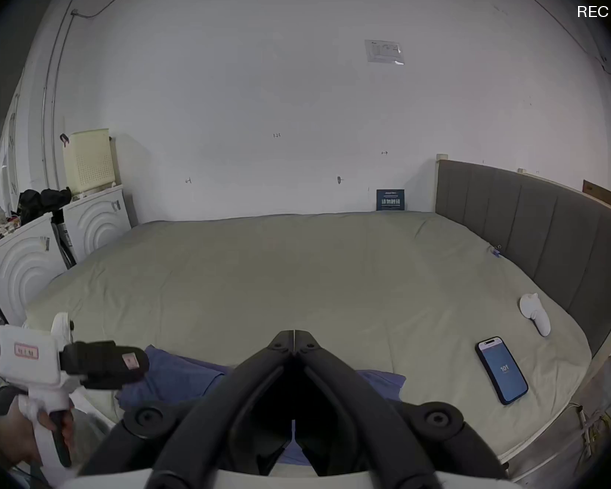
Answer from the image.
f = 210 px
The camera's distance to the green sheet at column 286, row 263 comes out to 67 cm.
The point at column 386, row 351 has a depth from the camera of 34 cm.
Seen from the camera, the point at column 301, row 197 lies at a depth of 123 cm.
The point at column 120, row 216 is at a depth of 116 cm.
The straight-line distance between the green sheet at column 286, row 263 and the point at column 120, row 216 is 143 cm.
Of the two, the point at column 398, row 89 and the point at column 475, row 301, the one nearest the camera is the point at column 475, row 301.
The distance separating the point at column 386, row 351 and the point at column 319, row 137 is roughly 109 cm.
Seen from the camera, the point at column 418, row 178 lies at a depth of 112 cm.
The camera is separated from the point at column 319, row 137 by 108 cm.
